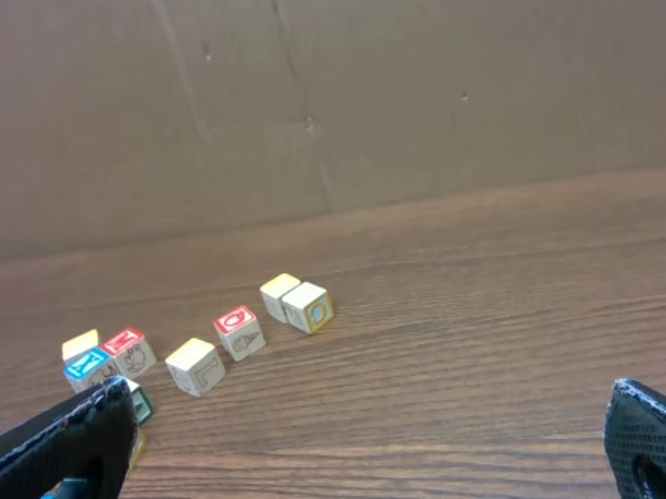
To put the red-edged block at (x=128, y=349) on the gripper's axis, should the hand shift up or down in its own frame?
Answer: down
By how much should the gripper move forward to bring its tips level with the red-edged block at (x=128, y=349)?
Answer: 26.3 centimeters
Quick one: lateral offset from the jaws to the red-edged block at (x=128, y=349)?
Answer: 20.8 centimeters left
